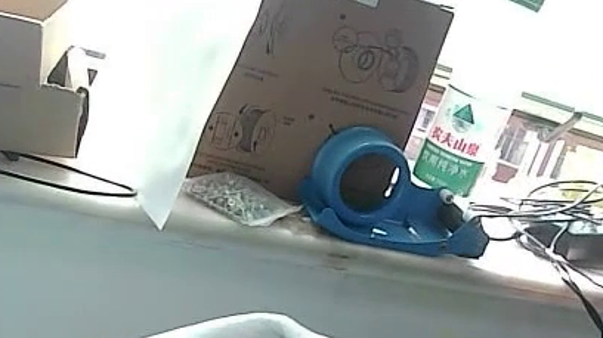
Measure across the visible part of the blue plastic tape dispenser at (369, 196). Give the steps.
Physical size ≈ 14.3 cm
Edges: (318, 151), (437, 256)
Apparent size = √((437 - 318)² + (256 - 151)²) = 159 px
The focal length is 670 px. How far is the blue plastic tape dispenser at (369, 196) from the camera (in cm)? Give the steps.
Depth = focal length × physical size / apparent size = 670 × 14.3 / 159 = 60.3 cm
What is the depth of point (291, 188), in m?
0.59
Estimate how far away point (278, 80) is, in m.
0.55
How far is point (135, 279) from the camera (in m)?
0.53
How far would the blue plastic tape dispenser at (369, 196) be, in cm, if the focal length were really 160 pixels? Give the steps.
Depth = focal length × physical size / apparent size = 160 × 14.3 / 159 = 14.4 cm
